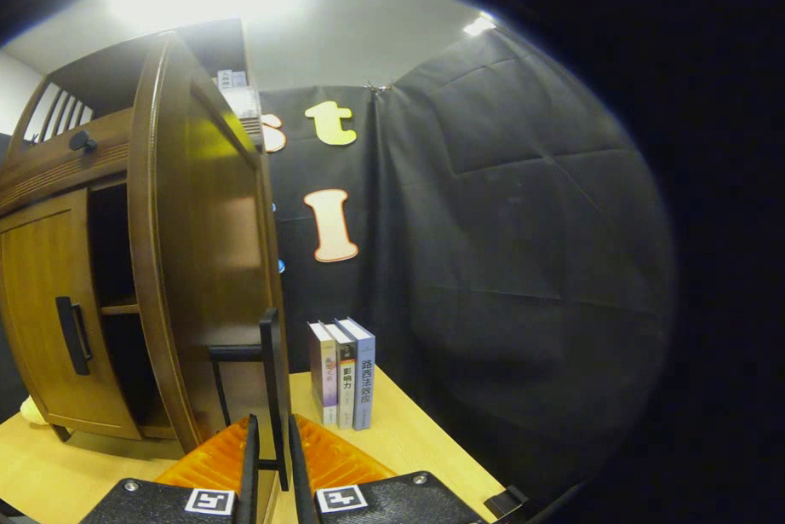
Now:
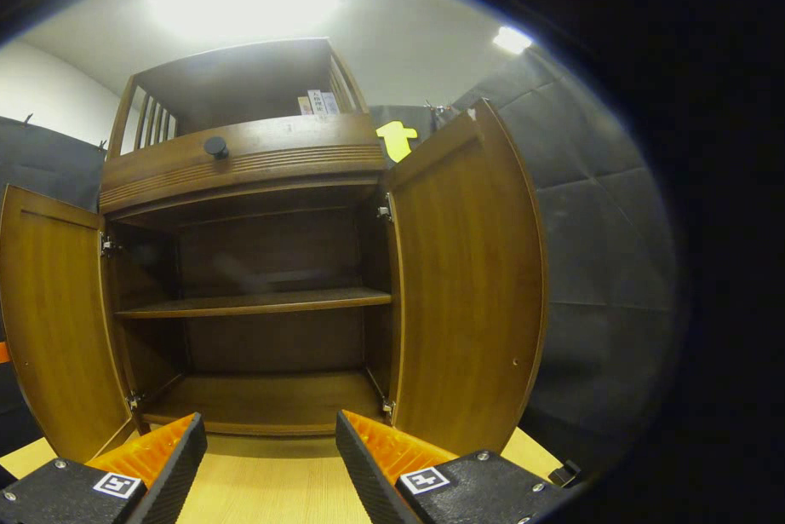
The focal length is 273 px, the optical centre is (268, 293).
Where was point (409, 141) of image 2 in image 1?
[342, 121]
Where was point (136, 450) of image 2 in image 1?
on the gripper
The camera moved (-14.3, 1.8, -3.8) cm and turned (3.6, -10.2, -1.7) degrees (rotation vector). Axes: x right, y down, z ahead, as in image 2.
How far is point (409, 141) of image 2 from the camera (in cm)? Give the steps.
Same point in image 1: (342, 121)
Lens distortion: too large to triangulate
Depth by eye ≈ 97.8 cm
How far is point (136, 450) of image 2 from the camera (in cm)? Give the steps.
Same point in image 1: it moves with the camera, so can't triangulate
Depth by eye ≈ 9.7 cm
